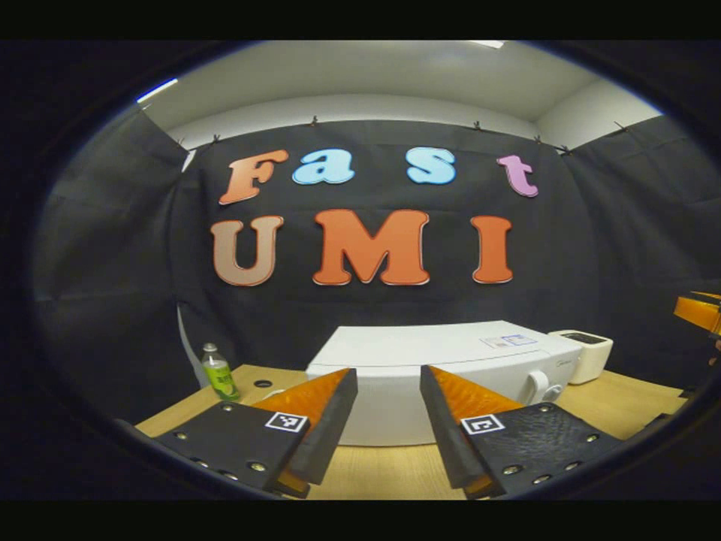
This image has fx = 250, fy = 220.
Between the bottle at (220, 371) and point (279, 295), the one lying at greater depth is point (279, 295).
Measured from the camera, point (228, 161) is 95.3 centimetres away.
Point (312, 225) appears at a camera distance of 83.2 centimetres.
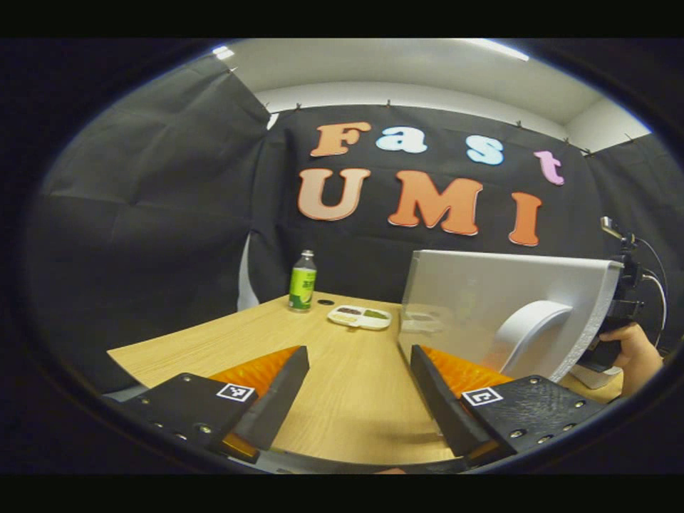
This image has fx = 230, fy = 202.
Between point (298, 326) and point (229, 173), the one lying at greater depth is point (229, 173).
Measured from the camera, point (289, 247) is 109.9 centimetres away.
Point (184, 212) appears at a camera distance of 72.7 centimetres.
